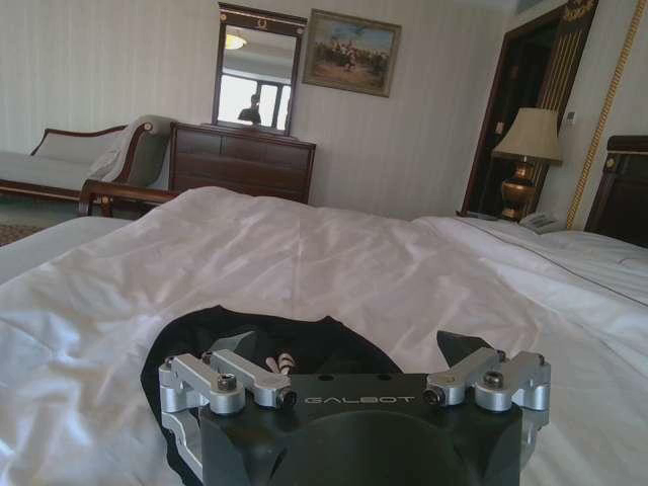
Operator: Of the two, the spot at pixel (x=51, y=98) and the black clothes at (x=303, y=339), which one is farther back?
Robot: The spot at pixel (x=51, y=98).
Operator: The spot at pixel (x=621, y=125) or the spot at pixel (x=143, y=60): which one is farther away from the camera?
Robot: The spot at pixel (x=143, y=60).
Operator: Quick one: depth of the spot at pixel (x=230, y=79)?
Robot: 3.44 m.
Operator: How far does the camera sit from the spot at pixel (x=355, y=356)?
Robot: 0.62 m.
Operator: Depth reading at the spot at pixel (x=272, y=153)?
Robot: 3.22 m.
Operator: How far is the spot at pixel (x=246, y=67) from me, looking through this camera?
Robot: 3.43 m.
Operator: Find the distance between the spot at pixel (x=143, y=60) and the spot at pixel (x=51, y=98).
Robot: 0.87 m.
